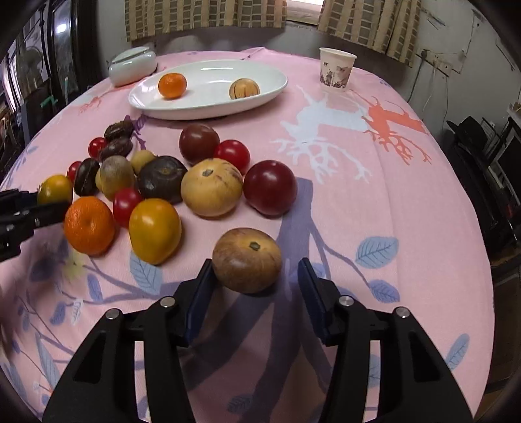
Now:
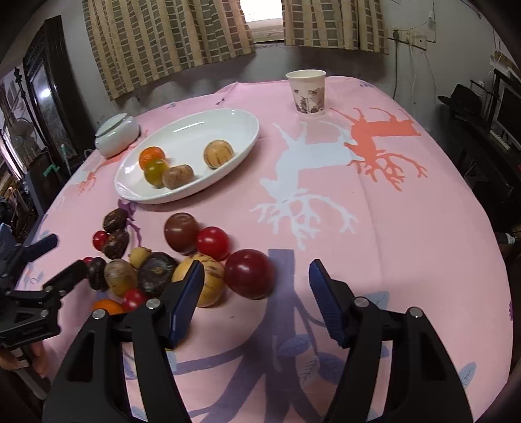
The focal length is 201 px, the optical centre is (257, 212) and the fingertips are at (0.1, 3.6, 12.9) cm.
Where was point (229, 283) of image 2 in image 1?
[247, 193]
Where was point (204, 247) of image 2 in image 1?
[224, 157]
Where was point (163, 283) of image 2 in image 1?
[171, 182]
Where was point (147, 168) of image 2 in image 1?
[166, 90]
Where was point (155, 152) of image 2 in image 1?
[177, 78]
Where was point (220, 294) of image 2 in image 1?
[234, 205]
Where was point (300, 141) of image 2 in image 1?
[321, 104]
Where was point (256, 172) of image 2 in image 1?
[277, 115]
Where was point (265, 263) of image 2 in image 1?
[292, 178]
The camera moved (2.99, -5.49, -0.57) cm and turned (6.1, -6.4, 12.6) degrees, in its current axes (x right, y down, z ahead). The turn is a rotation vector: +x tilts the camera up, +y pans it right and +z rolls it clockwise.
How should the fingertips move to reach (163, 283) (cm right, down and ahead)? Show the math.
Same point in image 1: (171, 182)
Lens distortion: too large to triangulate
Estimated depth ≈ 15.5 cm
Right of the camera ≈ -8.3 cm
Down from the camera ≈ 6.2 cm
From the fingertips = (right, down, depth) - fingertips = (-8.3, 6.2, 15.5) - (0.1, 3.6, 12.9) = (-8.4, 2.6, 2.6) cm
Between the fingers? no
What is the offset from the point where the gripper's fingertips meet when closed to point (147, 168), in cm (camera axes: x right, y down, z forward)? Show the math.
Same point in image 1: (166, 90)
Lens distortion: too large to triangulate
Estimated depth ≈ 25.0 cm
Right of the camera ≈ -15.6 cm
Down from the camera ≈ -6.3 cm
From the fingertips = (right, down, depth) - fingertips = (-15.6, -6.3, 25.0) - (0.1, 3.6, 12.9) = (-15.7, -9.9, 12.1) cm
Between the fingers? no
